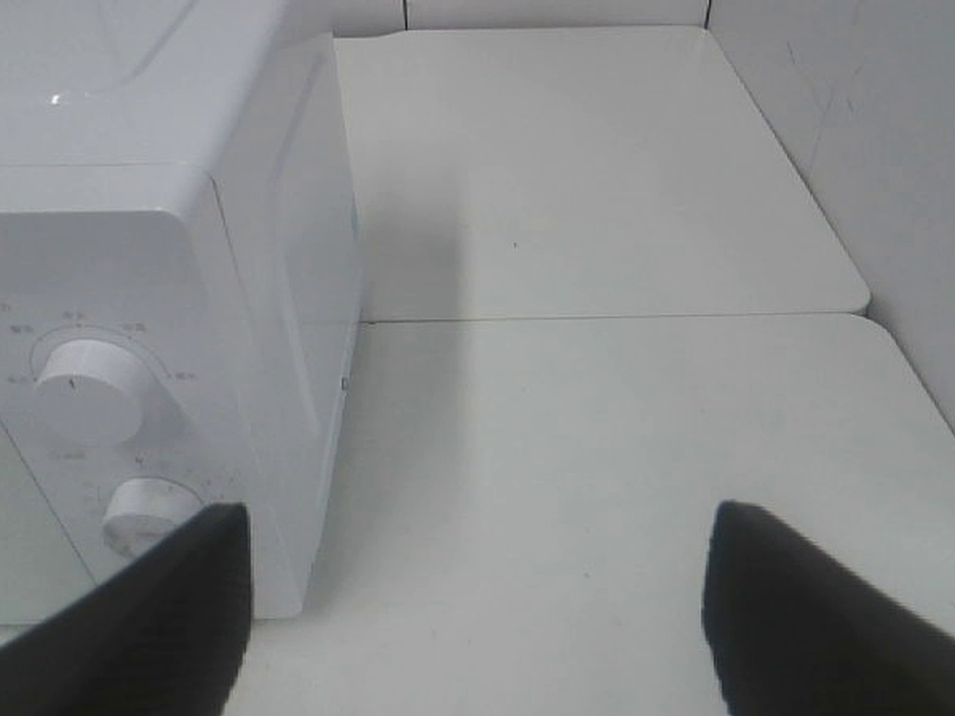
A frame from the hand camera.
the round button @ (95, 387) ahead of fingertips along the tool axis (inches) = 6.0
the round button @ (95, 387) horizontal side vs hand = left
